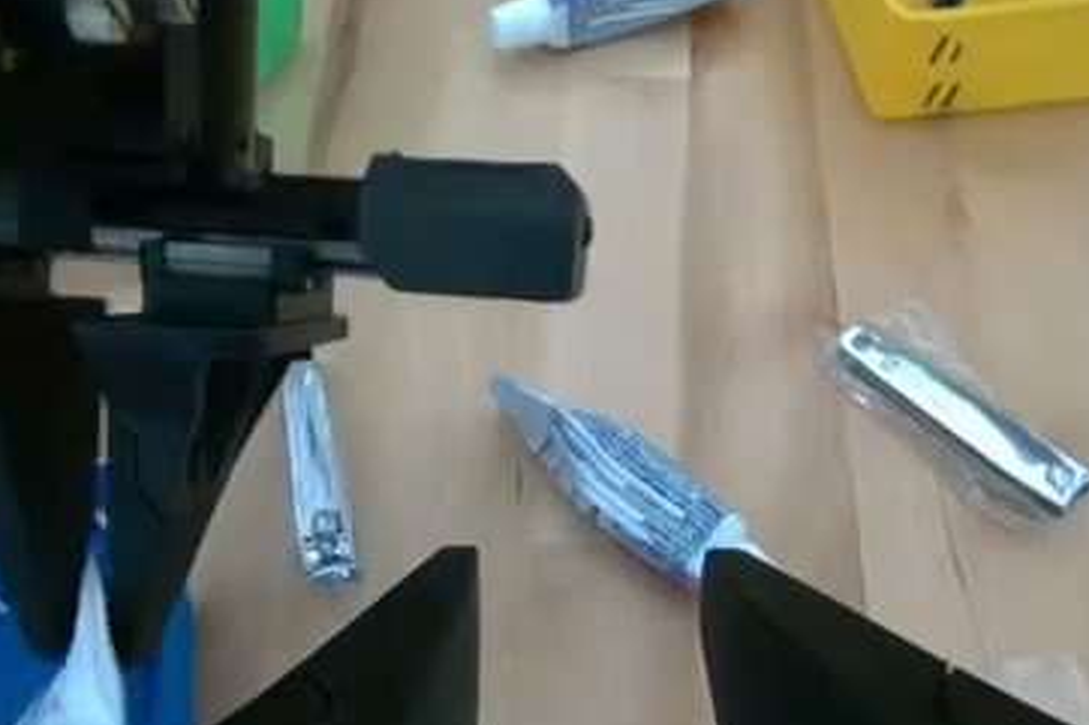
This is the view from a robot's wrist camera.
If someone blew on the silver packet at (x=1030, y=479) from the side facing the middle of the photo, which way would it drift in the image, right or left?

Right

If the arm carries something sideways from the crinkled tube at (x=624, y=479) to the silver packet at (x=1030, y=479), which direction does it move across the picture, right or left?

Right

